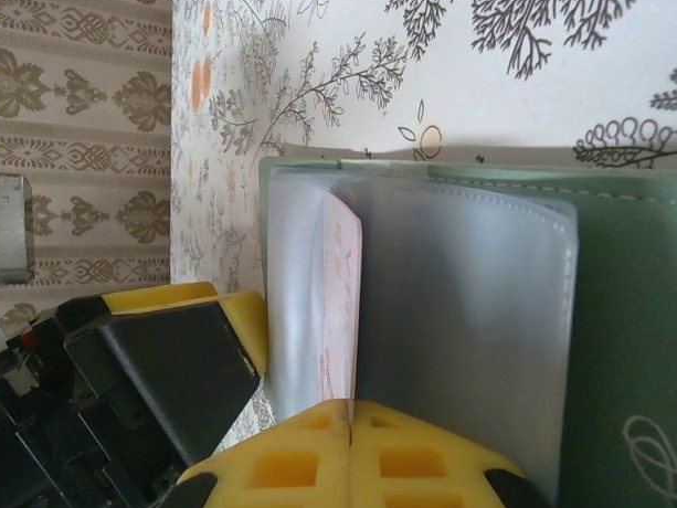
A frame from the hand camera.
estimated depth of the pale pink credit card seen at 341,290 = 11.3 centimeters
more distant of the sage-green card holder seen at 628,324 / point 193,172 = point 193,172
point 296,268 vs point 595,357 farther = point 296,268
